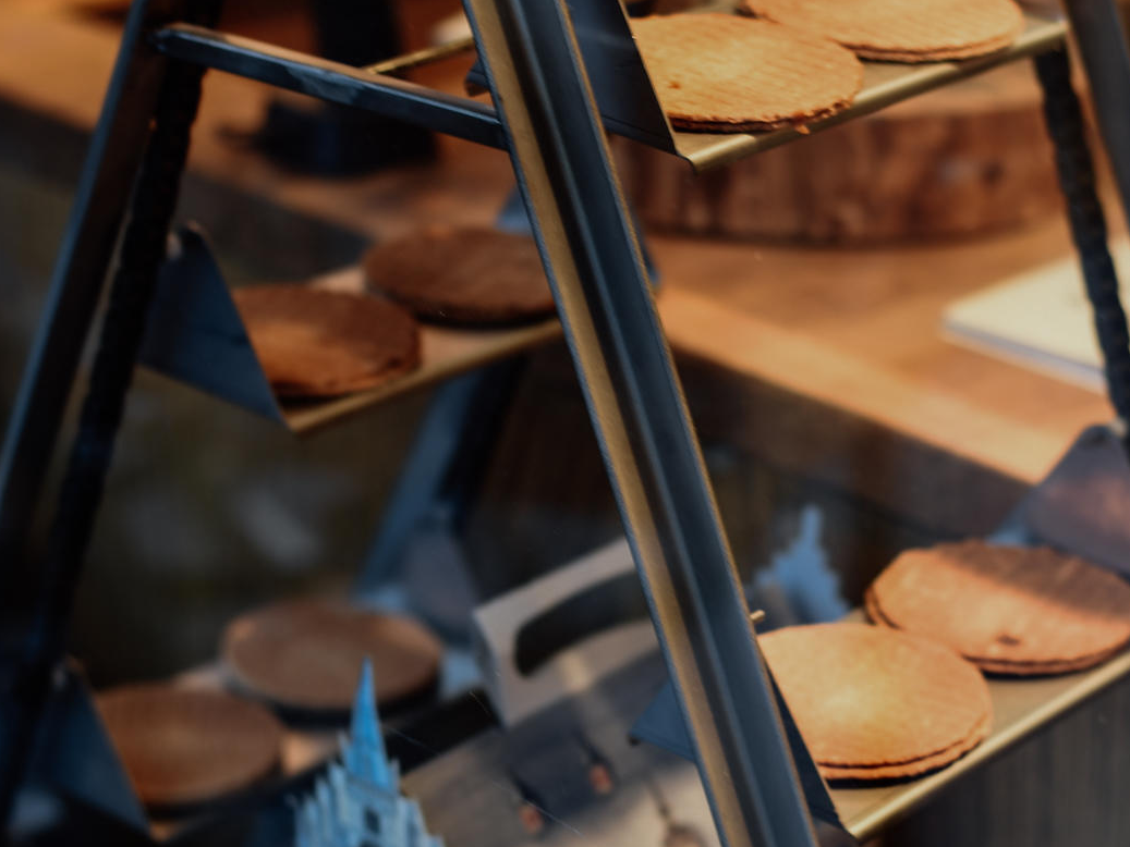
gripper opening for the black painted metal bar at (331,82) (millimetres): 12
